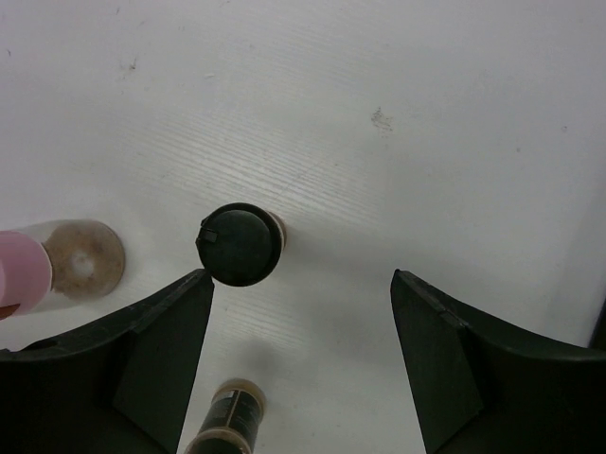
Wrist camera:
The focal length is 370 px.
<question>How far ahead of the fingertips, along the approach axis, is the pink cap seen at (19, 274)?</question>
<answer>20 millimeters.</answer>
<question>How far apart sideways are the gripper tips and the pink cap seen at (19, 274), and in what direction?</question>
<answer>141 millimeters to the left.</answer>
